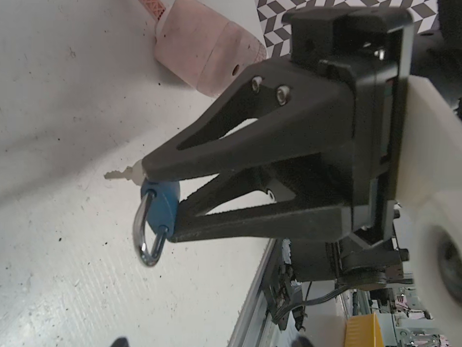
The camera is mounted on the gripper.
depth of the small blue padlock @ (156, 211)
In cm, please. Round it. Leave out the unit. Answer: 13
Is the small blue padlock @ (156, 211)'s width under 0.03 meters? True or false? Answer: true
